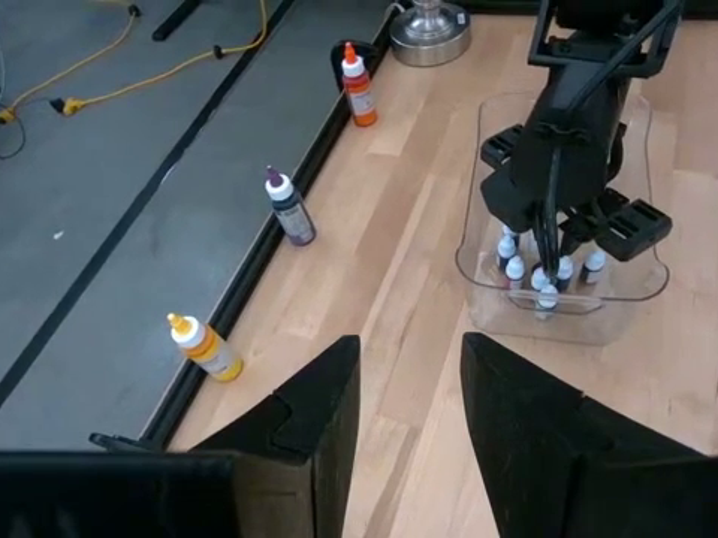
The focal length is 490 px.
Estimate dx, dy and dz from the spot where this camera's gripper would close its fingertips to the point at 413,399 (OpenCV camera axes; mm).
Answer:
(40, 107, 359)

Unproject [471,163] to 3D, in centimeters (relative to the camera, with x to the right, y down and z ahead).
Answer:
(14.6, -13.6, 62.1)

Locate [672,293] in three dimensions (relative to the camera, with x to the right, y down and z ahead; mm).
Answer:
(313, 25, 472)

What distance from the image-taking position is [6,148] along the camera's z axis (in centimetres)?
257.2

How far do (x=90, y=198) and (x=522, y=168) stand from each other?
2.266 m

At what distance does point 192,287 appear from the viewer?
177.3cm

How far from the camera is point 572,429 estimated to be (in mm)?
64

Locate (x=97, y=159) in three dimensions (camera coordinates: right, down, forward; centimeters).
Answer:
(-125.7, -53.0, 235.8)

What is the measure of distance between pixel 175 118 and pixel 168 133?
112 millimetres

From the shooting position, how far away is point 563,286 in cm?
48.3

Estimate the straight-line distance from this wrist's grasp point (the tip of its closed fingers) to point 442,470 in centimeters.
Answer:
36.1

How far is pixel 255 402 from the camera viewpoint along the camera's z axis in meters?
0.500

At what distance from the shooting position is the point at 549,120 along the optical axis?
0.338 metres

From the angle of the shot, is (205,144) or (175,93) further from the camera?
(175,93)

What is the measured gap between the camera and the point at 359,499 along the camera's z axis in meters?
0.428

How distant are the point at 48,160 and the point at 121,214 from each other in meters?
0.704

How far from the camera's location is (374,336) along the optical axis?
51.3 centimetres

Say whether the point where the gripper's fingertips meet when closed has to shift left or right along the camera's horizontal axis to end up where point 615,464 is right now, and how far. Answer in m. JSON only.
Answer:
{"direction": "right", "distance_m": 0.017}

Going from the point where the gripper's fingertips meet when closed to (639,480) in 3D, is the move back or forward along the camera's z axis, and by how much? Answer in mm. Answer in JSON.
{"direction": "back", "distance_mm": 61}

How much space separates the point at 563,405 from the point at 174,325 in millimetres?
421

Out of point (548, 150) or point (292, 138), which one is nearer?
point (548, 150)

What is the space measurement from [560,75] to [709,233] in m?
0.303

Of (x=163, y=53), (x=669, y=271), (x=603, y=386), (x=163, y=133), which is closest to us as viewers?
(x=603, y=386)

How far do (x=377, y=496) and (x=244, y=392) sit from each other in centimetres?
17.5

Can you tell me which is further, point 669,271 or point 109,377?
point 109,377

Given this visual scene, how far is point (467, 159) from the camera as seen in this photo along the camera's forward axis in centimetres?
62.5

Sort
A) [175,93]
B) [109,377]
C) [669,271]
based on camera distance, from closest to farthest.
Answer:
1. [669,271]
2. [109,377]
3. [175,93]
